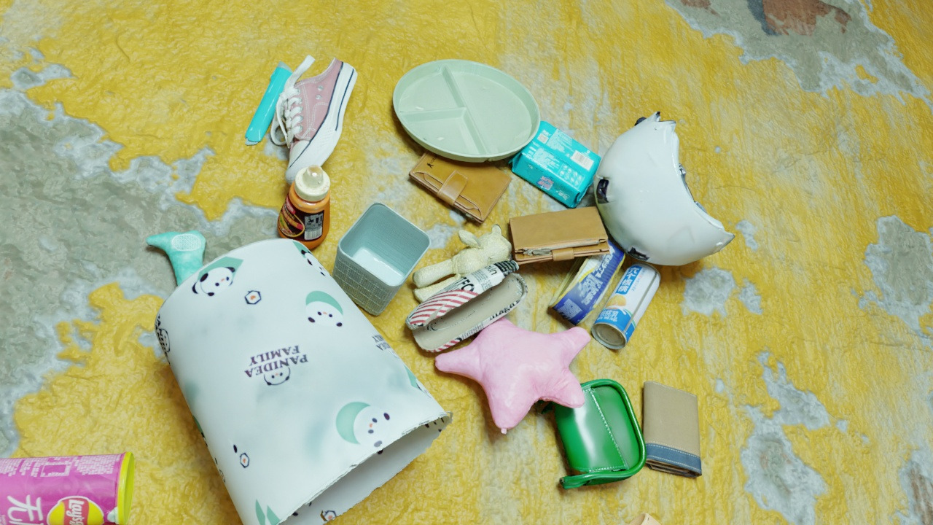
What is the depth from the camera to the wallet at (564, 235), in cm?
95.3
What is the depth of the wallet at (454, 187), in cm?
99.4
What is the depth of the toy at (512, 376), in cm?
84.3
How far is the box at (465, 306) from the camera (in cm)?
86.8
